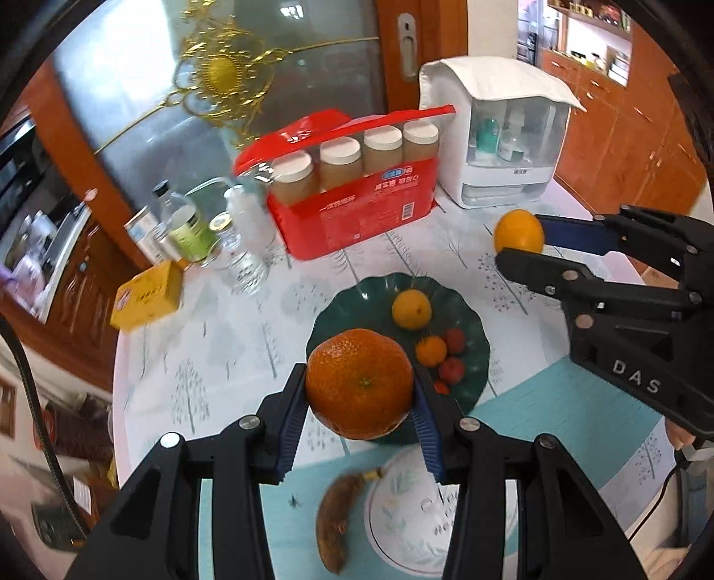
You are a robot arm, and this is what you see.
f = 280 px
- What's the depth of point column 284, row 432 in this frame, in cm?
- 7.6 centimetres
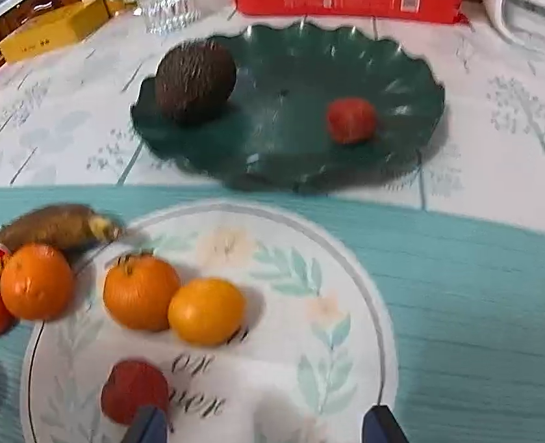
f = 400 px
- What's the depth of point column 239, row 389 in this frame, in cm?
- 17.2 centimetres
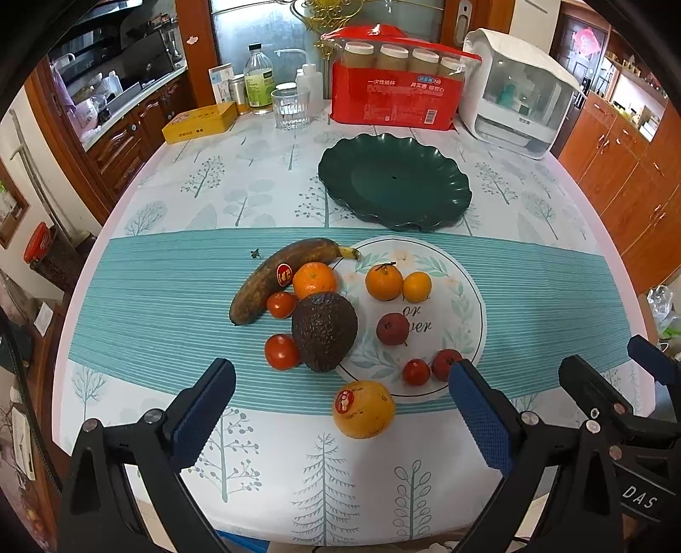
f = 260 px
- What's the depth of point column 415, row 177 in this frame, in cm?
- 39.3 centimetres
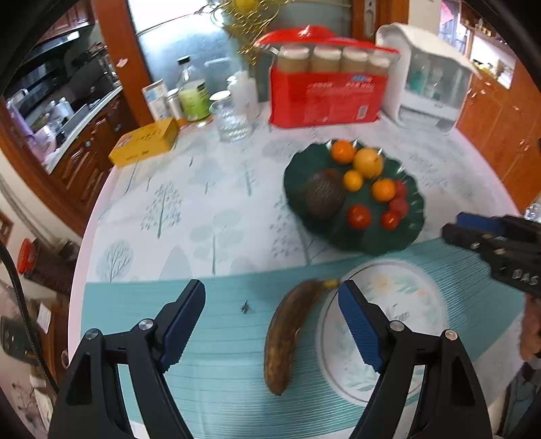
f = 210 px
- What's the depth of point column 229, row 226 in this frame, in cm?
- 30.9 centimetres
